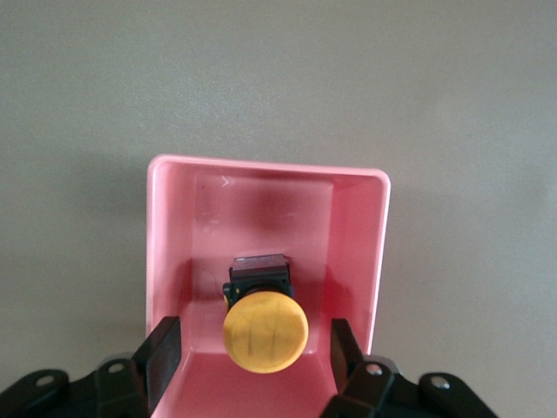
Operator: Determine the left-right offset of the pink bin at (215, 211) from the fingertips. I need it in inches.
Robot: Approximately 1.2 inches to the left.
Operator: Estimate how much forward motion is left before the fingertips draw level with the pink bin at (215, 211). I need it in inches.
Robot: Roughly 2.4 inches.
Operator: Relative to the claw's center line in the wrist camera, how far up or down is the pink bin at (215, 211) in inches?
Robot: Approximately 2.1 inches up.
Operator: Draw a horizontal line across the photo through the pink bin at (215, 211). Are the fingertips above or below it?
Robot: The fingertips appear below the pink bin at (215, 211) in the photo.
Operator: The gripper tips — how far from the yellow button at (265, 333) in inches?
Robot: My estimate: 0.6 inches.
